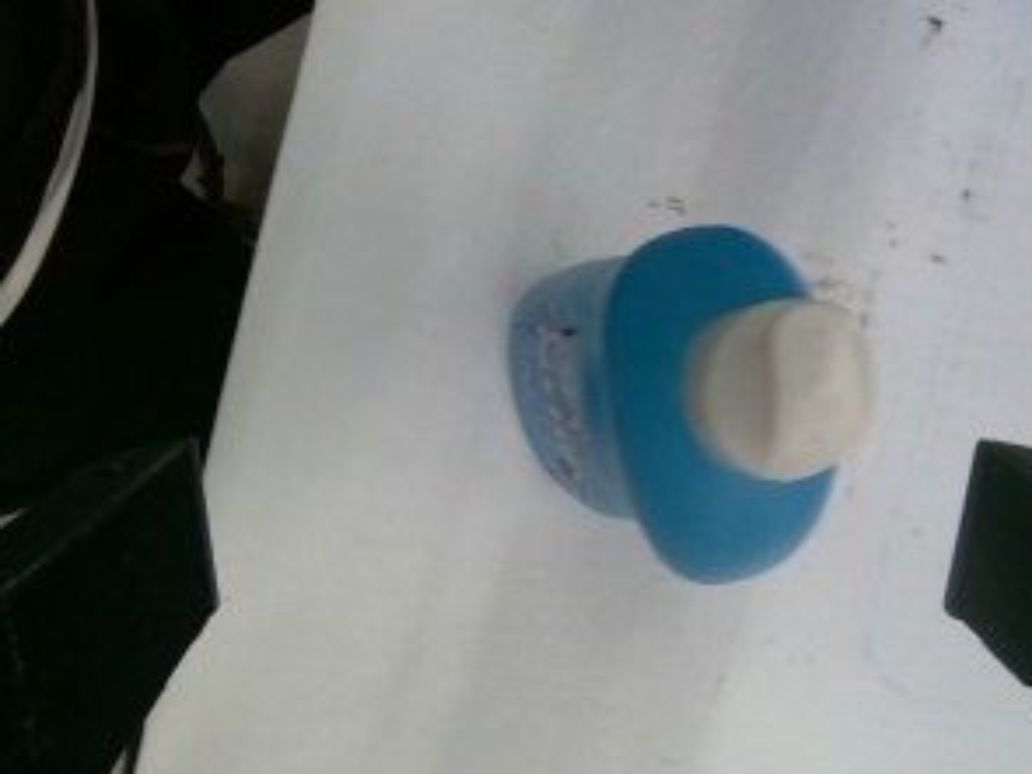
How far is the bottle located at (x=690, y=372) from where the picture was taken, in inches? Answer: 5.8 inches.
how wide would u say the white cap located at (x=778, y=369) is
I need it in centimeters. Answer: 3.1 centimeters.
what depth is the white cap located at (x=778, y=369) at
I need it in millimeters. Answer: 129 millimeters.
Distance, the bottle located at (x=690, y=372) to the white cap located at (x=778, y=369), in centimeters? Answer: 2.1 centimeters.
